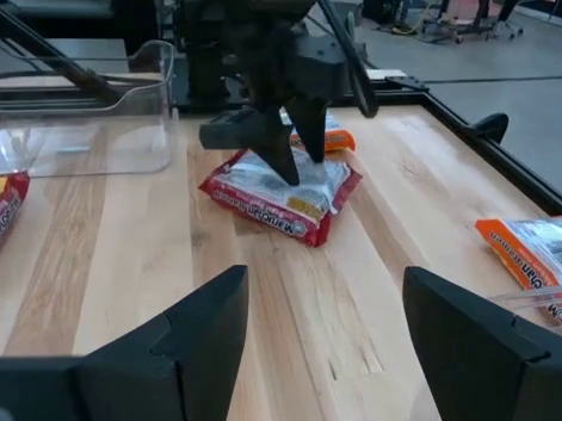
Operator: Which side of the orange-edged packet at (x=555, y=252) would I tap, left or right as seen in the image, to move it farther from the red-edged packet at (x=298, y=208)?
[A] right
[B] left
Robot: B
Operator: If a zoomed-in crop is centered on the orange-edged packet at (x=555, y=252) and I want it on the red-edged packet at (x=298, y=208) instead, which way do I slide the crop, left or right?
[A] left
[B] right
Robot: A
